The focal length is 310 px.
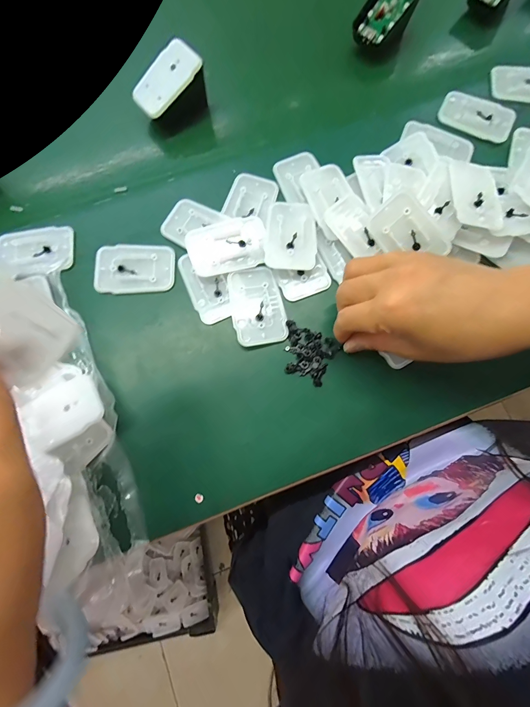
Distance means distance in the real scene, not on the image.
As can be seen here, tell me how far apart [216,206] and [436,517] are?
0.298m

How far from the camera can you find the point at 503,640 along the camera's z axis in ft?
0.405

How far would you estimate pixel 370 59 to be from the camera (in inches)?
13.37

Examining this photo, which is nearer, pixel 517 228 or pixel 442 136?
pixel 517 228

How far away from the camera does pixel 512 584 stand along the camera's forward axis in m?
0.135

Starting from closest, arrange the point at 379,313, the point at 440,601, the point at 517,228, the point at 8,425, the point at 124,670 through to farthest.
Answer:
the point at 8,425 → the point at 440,601 → the point at 379,313 → the point at 517,228 → the point at 124,670

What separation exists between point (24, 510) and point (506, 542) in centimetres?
20.9

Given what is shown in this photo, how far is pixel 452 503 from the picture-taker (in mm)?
209

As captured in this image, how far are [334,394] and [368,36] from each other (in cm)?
37.4

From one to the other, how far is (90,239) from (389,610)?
0.345 meters

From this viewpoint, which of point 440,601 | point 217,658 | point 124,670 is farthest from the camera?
point 217,658

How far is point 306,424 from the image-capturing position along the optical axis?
0.312m

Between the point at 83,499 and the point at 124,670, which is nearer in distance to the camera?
the point at 83,499

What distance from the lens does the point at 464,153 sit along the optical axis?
0.970 feet

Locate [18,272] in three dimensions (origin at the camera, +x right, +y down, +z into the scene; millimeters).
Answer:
(-213, -70, 266)

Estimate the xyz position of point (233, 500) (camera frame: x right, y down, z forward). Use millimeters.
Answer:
(-27, 126, 262)

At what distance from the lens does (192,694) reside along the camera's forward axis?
2.830ft

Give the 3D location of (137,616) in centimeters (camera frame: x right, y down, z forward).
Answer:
(-33.3, 68.3, 79.9)

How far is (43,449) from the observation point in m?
0.210

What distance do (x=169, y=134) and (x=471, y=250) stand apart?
31.2cm

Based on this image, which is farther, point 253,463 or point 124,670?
point 124,670

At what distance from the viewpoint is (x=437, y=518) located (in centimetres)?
19.6

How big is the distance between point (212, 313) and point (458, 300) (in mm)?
180
